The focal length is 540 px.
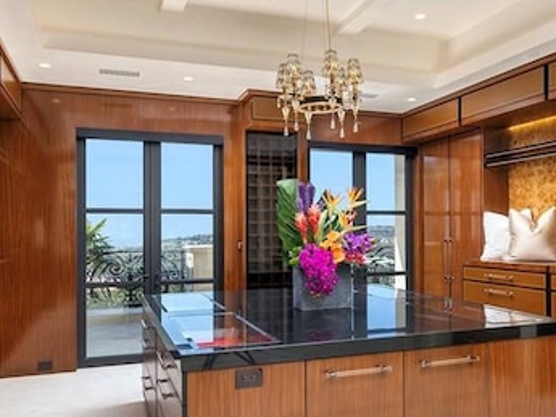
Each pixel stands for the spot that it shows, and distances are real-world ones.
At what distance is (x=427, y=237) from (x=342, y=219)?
3701 mm

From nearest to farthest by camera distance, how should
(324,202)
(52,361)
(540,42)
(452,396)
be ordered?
(452,396), (324,202), (540,42), (52,361)

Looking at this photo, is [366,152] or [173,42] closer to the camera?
[173,42]

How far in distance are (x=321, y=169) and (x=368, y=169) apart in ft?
1.93

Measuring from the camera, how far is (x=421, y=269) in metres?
6.49

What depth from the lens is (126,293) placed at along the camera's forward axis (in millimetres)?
5669

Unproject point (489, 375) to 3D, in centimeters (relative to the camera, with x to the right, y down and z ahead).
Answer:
(102, 81, 256)

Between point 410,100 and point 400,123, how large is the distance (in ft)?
2.11

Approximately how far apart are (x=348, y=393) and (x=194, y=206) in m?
3.87

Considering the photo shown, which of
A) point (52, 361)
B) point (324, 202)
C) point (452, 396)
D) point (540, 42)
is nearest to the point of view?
point (452, 396)

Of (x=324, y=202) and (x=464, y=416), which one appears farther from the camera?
(x=324, y=202)

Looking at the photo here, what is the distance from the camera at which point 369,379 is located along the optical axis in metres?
2.37

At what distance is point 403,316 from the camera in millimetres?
2858

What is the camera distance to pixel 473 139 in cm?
567

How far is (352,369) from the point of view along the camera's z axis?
2344 millimetres

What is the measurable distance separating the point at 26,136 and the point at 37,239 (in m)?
0.99

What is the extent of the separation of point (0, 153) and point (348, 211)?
375 cm

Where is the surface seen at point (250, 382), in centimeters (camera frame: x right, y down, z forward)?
(-11, 72, 221)

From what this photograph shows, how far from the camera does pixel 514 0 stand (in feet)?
14.3

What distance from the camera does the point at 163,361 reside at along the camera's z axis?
2716mm

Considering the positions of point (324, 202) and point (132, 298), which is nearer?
point (324, 202)

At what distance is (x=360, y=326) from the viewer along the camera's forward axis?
2.62 meters

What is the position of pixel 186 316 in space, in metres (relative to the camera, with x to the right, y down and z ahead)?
(-0.50, 0.60, 3.00)
